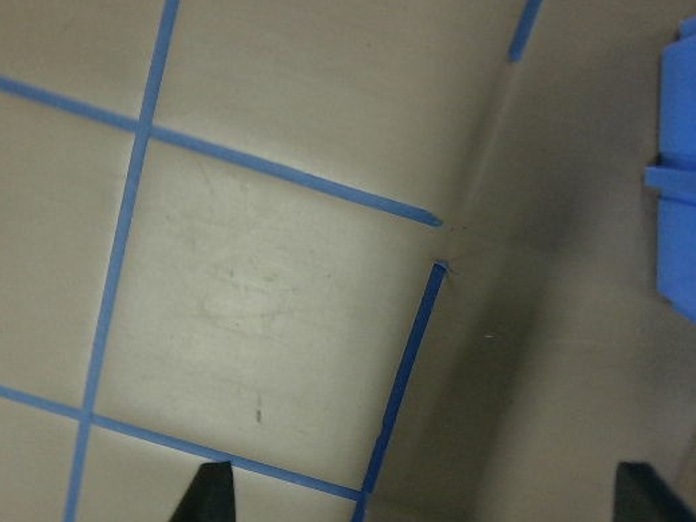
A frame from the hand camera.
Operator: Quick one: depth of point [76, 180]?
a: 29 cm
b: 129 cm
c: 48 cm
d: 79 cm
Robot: c: 48 cm
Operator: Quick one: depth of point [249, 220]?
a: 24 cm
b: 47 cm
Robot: b: 47 cm
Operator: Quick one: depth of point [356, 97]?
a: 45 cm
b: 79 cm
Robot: a: 45 cm
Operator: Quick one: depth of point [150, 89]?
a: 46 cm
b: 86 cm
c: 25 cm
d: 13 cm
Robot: a: 46 cm
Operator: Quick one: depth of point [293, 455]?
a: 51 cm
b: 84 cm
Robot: a: 51 cm
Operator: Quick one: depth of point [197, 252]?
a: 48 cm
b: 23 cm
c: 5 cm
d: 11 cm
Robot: a: 48 cm
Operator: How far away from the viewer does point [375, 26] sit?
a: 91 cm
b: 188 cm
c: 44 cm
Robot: c: 44 cm
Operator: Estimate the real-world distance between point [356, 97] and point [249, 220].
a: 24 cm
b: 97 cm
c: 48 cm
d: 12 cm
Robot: d: 12 cm
